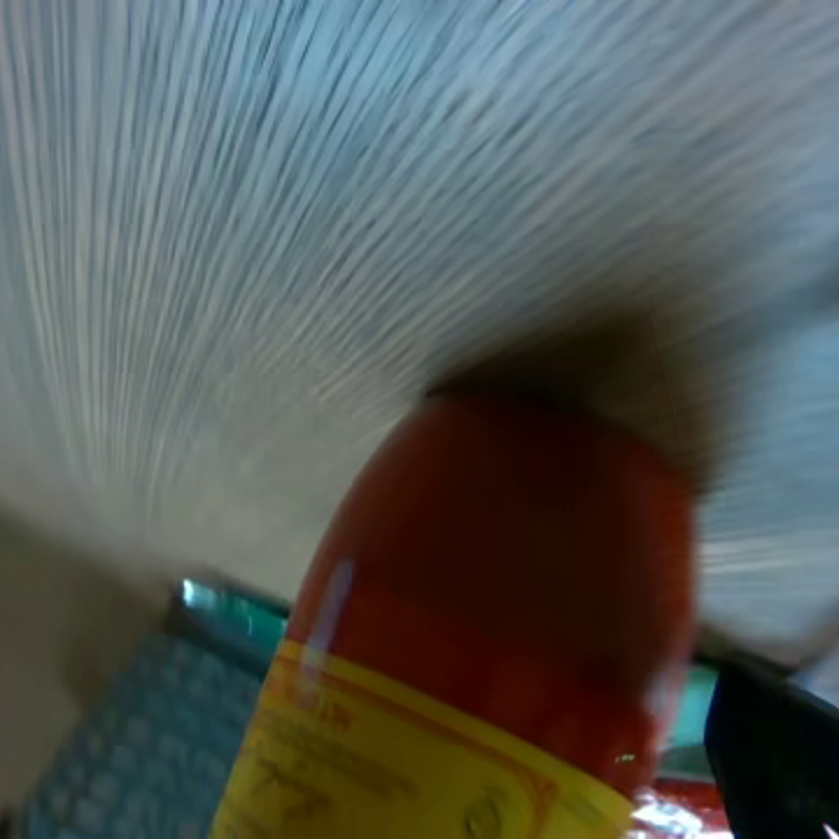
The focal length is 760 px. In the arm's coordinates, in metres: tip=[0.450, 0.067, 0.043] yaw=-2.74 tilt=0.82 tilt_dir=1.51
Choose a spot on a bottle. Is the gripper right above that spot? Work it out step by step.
Bottle: pixel (474, 684)
Going straight down, the gripper lands at: (438, 488)
Error right in the image ~ 0.014 m
Error up in the image ~ -0.003 m
Image right, in the arm's axes = (cos(yaw), sin(yaw)) = (cos(-2.74), sin(-2.74)) = (-0.920, -0.391)
Image up, in the arm's axes = (-sin(yaw), cos(yaw)) = (0.391, -0.920)
Move = error right * image right + error up * image up = 0.014 * (-0.920, -0.391) + (-0.003) * (0.391, -0.920) = (-0.014, -0.003) m
New position = tip + move = (0.450, 0.067) + (-0.014, -0.003) = (0.436, 0.064) m
Distance to move = sqrt((-0.014)**2 + (-0.003)**2) = 0.014 m
Lined up (within 0.02 m)? 0.014 < 0.02, so yes
